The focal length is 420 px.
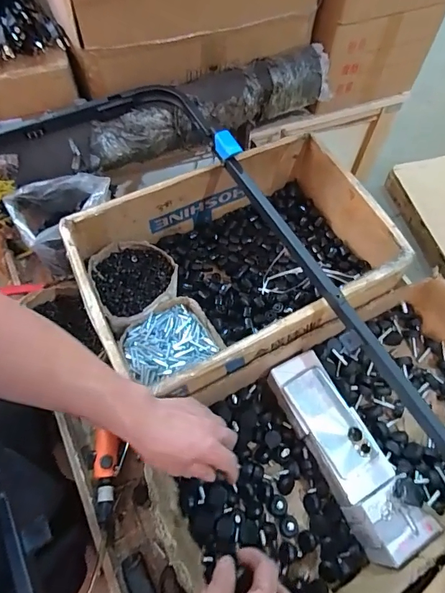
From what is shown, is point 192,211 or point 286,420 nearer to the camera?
point 286,420

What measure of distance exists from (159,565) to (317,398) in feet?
1.160

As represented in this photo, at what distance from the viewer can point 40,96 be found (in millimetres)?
797

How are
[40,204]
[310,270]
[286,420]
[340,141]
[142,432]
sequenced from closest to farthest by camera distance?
[142,432], [310,270], [286,420], [40,204], [340,141]

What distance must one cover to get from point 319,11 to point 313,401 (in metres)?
0.855

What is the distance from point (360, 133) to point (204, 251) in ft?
2.378

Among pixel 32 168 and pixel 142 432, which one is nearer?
pixel 142 432

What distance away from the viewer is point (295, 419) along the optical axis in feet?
2.243

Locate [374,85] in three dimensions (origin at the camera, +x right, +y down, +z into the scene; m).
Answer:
(0.423, -0.587, 1.077)

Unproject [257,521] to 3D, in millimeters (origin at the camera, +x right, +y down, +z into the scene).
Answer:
(56, 330, 654)

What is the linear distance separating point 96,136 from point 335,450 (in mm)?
699

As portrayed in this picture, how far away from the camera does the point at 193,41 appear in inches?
32.30

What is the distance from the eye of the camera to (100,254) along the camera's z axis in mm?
804

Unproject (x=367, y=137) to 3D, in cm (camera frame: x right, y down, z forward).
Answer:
(46.1, -50.6, 124.8)

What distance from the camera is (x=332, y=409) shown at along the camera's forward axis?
0.684 meters

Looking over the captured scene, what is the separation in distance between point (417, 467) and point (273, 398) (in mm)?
254

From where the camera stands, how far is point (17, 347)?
434mm

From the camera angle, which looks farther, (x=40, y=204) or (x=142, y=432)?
(x=40, y=204)

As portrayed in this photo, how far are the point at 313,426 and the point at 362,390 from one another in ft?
0.416

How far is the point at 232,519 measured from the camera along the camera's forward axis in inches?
25.61

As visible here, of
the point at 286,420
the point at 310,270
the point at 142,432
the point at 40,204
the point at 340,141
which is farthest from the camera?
the point at 340,141

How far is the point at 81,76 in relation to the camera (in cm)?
81.0

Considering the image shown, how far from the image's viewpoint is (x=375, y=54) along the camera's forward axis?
0.985m
